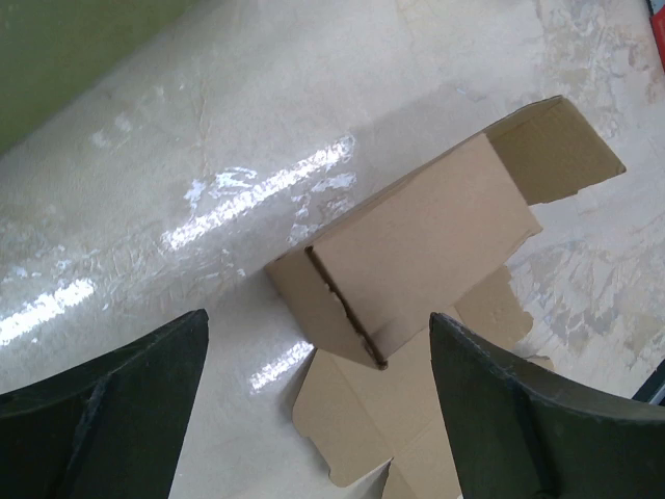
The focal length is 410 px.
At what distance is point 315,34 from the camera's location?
0.897 feet

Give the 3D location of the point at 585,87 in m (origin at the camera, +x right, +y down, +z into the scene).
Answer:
(0.228, -0.153, 0.371)

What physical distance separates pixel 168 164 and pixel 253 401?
5.92 inches

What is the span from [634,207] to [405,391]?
298mm

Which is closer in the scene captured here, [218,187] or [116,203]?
[116,203]

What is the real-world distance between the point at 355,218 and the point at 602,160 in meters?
0.162

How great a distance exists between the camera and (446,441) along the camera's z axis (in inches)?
11.66

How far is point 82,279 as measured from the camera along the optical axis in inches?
8.51

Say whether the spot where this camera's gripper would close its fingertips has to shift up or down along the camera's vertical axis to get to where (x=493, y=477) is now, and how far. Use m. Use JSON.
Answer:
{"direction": "down", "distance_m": 0.025}

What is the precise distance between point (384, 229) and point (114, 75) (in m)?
0.180

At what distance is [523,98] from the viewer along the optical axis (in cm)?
34.2

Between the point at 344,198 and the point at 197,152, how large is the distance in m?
0.097

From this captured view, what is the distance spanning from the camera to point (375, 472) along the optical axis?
10.78 inches

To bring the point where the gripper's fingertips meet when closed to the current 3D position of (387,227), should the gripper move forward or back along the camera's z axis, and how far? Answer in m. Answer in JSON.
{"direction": "forward", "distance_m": 0.023}

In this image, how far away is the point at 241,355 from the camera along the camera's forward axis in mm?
246

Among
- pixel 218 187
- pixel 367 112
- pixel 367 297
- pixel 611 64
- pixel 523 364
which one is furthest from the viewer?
pixel 611 64

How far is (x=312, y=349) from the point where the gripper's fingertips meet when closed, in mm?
121

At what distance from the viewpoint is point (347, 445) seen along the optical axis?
26.5cm

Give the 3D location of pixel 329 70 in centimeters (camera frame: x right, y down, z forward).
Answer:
(-0.6, -12.5, 27.6)

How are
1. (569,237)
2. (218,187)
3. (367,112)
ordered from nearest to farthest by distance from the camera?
(218,187)
(367,112)
(569,237)

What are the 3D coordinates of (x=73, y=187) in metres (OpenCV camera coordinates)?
(-0.144, -0.035, 0.216)

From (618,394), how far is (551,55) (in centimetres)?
31.5

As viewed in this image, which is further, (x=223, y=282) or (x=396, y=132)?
(x=396, y=132)

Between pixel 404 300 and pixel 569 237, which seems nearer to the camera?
pixel 404 300

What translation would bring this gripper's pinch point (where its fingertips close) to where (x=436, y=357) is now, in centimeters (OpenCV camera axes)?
(4.1, 1.1, -1.2)

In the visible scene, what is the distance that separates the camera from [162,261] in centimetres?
23.2

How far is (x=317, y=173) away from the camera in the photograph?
0.269 metres
